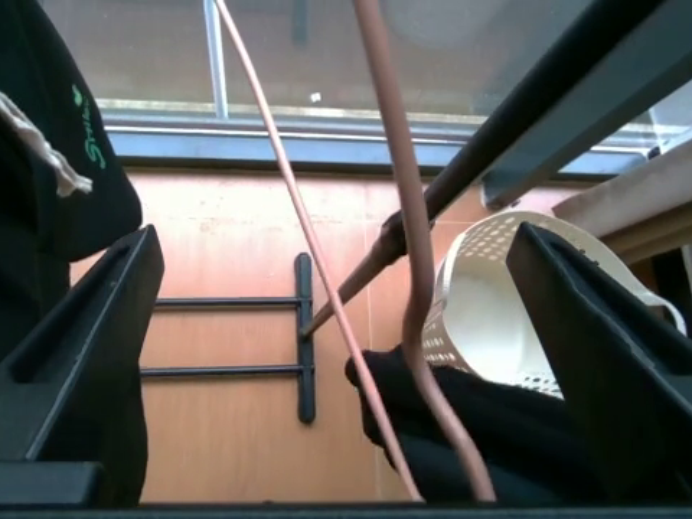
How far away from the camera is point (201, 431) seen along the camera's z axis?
1.071 meters

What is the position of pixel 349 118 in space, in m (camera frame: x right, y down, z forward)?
(0.008, -0.392, 1.311)

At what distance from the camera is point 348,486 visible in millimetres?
1106

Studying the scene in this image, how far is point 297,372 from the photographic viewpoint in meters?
1.133

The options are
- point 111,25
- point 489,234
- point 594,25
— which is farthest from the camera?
point 489,234

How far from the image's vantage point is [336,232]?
1282mm

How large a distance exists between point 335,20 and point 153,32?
0.391 meters

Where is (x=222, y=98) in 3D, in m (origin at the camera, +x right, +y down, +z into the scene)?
(-0.319, -0.416, 1.186)

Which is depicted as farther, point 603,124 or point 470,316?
point 470,316

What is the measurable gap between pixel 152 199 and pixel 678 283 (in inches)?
59.22

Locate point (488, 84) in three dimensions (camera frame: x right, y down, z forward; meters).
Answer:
(0.345, -0.430, 1.177)

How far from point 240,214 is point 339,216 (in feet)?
0.891

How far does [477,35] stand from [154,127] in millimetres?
824

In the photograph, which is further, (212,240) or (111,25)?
(212,240)

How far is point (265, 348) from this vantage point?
1.147 m

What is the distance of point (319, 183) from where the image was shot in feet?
4.315

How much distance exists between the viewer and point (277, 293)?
1193mm

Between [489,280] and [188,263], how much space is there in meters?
0.815

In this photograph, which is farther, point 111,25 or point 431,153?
point 431,153

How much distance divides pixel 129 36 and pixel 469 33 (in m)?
0.730

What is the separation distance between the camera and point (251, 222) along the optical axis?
4.055ft

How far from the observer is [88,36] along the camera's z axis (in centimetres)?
98.0

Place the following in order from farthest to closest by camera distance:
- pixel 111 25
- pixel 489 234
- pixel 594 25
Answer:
pixel 489 234 → pixel 111 25 → pixel 594 25
